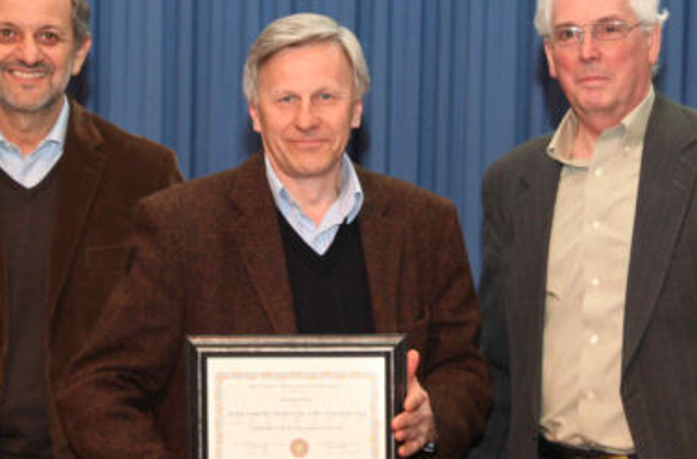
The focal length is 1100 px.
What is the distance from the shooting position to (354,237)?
2081 mm

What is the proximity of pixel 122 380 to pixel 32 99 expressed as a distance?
800mm

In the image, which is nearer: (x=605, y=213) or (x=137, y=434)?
(x=137, y=434)

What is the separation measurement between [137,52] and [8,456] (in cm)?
229

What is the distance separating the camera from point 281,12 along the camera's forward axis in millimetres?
4410

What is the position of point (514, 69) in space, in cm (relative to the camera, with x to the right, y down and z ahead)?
(67, -64, 443)

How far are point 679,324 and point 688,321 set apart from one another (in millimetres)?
20

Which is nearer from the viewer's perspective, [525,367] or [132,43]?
[525,367]

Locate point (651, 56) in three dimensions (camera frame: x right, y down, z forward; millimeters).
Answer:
(660, -376, 2415)

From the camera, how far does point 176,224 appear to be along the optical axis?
6.63ft

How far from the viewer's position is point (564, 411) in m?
2.31

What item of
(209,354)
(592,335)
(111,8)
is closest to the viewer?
(209,354)

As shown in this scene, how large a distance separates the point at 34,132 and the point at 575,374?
1.32 metres

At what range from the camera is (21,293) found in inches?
94.7

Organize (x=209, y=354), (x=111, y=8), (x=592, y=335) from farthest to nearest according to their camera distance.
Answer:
(x=111, y=8) > (x=592, y=335) > (x=209, y=354)

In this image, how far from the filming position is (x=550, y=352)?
7.72 feet

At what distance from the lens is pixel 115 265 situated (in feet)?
8.05

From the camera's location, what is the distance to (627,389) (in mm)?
2198

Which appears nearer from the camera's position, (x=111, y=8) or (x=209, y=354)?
(x=209, y=354)

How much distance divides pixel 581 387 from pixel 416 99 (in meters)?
2.31

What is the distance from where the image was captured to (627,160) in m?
2.36

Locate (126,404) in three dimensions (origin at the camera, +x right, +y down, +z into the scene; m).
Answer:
(-0.40, 0.31, 1.97)

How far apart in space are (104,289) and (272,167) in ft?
1.83
